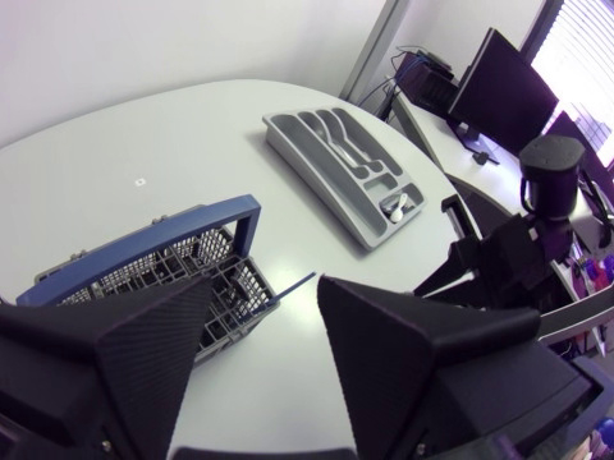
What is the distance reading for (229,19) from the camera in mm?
593

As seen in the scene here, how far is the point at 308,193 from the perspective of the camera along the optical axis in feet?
1.91

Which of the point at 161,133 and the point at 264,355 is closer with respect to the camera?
the point at 264,355

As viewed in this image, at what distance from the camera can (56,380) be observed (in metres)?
0.03

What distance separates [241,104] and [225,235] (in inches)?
20.04

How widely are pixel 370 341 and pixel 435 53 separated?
2.28 m

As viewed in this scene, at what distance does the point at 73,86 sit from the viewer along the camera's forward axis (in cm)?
40.7

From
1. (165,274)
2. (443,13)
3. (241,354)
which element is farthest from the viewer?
(443,13)

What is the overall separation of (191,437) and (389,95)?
1563mm

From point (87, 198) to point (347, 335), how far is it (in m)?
0.48

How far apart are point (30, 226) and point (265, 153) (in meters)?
0.49

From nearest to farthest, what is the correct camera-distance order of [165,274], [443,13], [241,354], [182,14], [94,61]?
[165,274]
[241,354]
[94,61]
[182,14]
[443,13]

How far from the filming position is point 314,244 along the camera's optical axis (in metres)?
0.51

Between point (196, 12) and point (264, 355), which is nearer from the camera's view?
point (264, 355)

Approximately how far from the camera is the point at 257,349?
1.206 ft

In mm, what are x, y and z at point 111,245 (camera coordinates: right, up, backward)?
(-124, -12, -155)

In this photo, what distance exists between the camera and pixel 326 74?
114.5 cm

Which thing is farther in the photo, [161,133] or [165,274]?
[161,133]

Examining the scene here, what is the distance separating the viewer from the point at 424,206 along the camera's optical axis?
0.68 metres

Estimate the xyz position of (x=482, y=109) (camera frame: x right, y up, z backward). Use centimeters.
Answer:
(81.3, 51.1, -104.8)

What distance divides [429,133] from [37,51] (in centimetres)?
129.4

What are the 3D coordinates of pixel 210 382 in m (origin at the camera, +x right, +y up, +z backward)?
(-0.114, -0.196, -0.316)

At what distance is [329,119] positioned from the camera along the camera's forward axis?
72.2cm
